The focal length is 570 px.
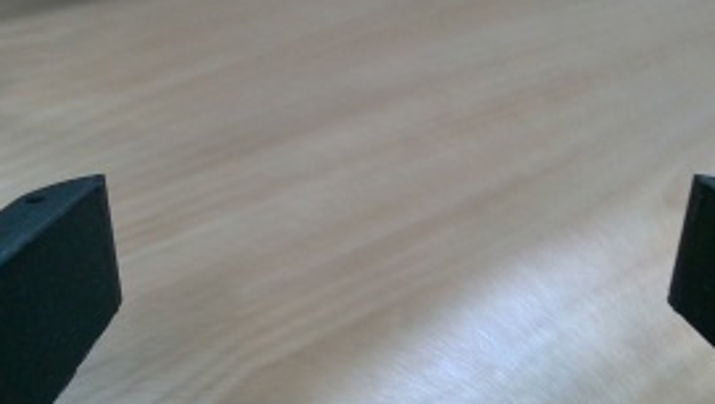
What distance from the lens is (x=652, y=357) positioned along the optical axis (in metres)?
0.167

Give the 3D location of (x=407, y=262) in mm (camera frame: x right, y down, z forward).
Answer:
(16, 19, 190)

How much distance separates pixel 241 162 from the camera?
225mm

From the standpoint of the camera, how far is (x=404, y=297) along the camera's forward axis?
0.181 m

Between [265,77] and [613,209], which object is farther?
[265,77]

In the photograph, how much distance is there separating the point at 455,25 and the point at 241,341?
7.92 inches

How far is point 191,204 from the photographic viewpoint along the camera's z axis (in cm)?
20.9

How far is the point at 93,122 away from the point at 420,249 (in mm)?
155

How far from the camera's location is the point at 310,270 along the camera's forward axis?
0.618 feet

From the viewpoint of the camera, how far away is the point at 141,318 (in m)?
0.179

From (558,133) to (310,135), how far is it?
3.96 inches

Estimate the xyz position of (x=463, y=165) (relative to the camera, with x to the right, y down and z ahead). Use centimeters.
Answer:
(4.0, -1.4, 22.1)

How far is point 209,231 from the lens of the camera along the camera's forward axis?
20.0 centimetres

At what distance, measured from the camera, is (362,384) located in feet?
0.534

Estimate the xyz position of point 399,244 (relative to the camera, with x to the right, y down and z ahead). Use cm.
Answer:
(1.4, 1.4, 19.5)

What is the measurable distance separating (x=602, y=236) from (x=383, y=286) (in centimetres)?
7.7

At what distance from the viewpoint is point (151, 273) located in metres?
0.190

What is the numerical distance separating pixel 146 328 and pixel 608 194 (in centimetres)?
16.3

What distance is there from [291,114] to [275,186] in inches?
1.74

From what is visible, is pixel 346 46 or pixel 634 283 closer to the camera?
pixel 634 283

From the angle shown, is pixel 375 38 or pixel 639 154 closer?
pixel 639 154
